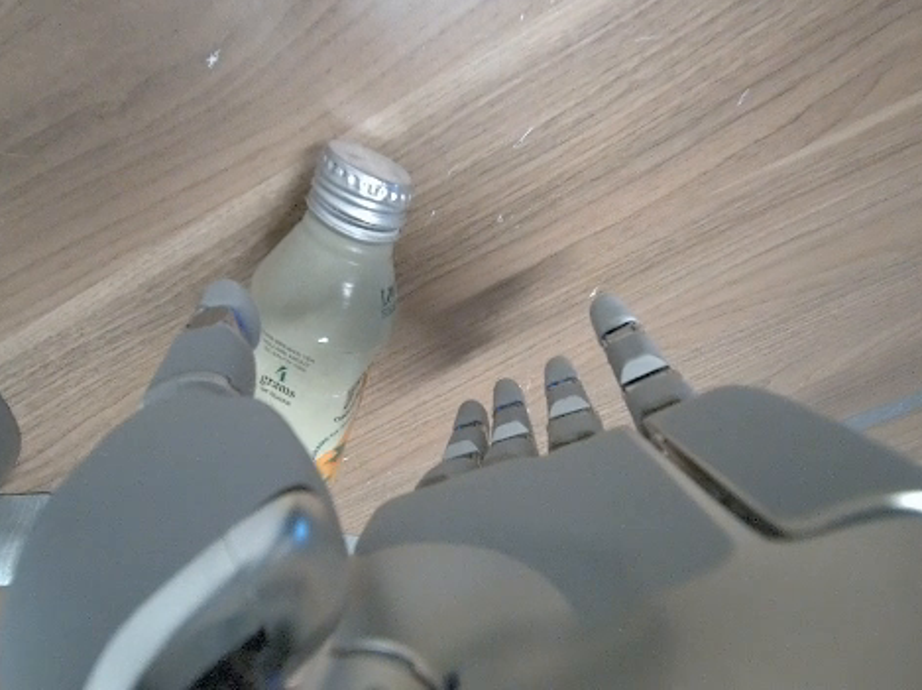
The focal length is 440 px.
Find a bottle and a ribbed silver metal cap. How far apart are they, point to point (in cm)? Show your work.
Bottle: at (313, 323), depth ≈ 16.4 cm
Ribbed silver metal cap: at (364, 179), depth ≈ 14.8 cm
Gap in the image plane ≈ 4.8 cm
Depth gap = 16.4 - 14.8 = 1.6 cm
Distance = sqrt(gap in the image plane^2 + depth gap^2) = sqrt(4.8^2 + 1.6^2) = 5.1 cm
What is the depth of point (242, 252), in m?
0.208
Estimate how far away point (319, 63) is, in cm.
16.9
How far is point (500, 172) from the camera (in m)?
0.200
